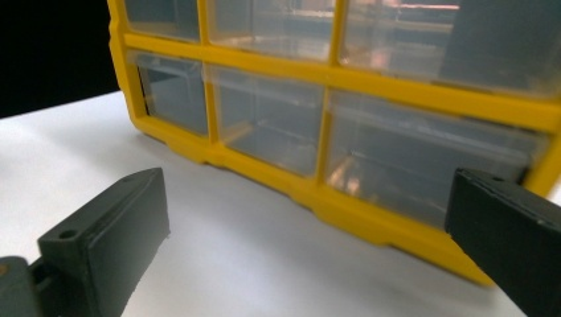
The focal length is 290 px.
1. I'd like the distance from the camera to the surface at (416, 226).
19.5 centimeters
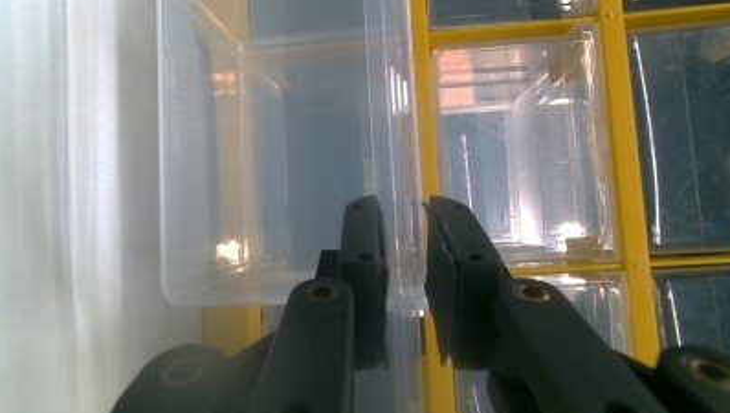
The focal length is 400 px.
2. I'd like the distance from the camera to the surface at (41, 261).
11.2 centimeters
